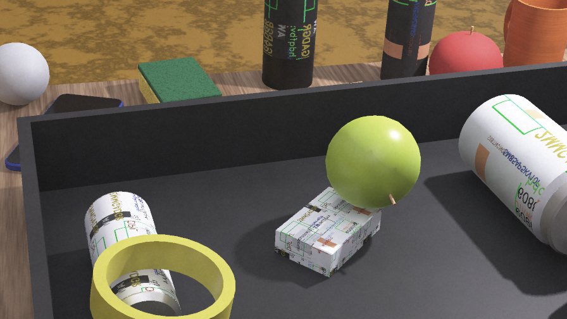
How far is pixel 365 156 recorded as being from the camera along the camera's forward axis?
0.644 m

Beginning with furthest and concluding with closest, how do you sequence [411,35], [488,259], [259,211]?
1. [411,35]
2. [259,211]
3. [488,259]

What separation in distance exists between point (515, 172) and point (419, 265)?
11.6 cm

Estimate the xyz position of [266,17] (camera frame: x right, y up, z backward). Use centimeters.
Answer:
(-1.9, 15.9, -91.1)

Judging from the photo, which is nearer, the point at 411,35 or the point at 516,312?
the point at 516,312

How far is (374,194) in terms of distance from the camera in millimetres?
655

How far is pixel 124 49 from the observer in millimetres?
2625

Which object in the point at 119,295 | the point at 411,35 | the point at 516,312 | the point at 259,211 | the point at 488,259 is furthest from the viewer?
the point at 411,35

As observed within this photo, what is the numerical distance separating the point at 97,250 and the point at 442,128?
15.76 inches

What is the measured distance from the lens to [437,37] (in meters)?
2.827

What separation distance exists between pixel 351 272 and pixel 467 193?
0.560ft

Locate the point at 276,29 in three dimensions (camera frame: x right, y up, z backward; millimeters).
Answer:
(-7, 145, -905)

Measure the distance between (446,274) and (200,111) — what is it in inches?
10.35

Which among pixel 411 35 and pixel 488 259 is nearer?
pixel 488 259

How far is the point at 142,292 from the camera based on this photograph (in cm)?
54.4

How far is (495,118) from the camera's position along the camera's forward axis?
0.735 m

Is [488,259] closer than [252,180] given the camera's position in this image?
Yes

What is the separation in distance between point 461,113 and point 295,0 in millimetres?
216

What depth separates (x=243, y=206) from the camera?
0.731 meters

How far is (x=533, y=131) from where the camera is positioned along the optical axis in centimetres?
70.3

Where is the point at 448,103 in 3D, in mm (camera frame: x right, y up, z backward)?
(168, 57, -828)

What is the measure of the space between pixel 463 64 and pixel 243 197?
30.9cm
